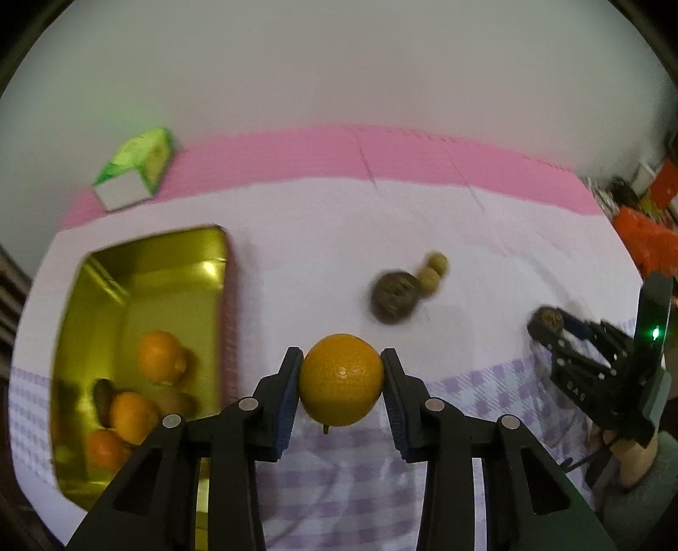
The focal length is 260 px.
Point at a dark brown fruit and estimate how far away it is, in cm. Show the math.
Position in the image: (396, 291)
Edge pixels: (380, 321), (407, 272)
Size in pixels = √((407 − 380)² + (321 − 272)²) = 56 px
Actual size ≈ 4.4 cm
Distance = focal length × actual size ÷ size in pixels = 260 × 4.4 ÷ 56 = 20.4 cm
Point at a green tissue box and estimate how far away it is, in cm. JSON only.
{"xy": [130, 179], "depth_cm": 24.1}
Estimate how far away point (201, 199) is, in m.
0.28
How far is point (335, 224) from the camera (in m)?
0.26
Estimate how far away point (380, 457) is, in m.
0.15
